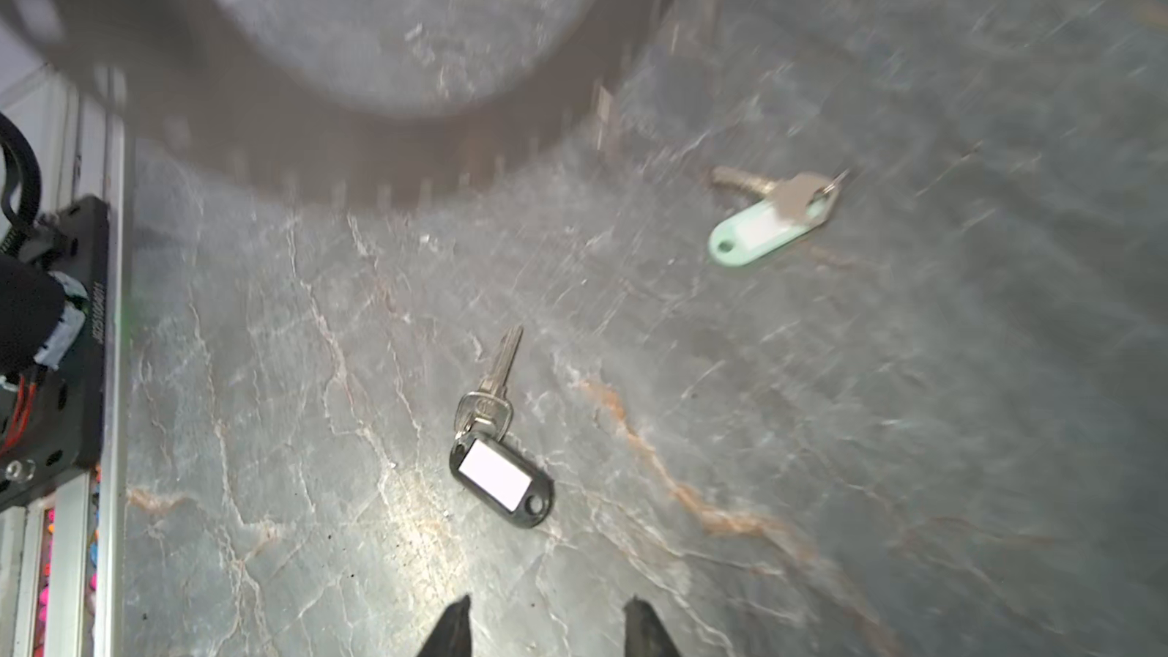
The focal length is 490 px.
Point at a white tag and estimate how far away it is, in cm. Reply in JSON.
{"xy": [487, 468], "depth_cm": 20.5}
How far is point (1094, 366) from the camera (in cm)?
16.3
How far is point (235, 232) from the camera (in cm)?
30.8
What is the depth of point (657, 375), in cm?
20.2
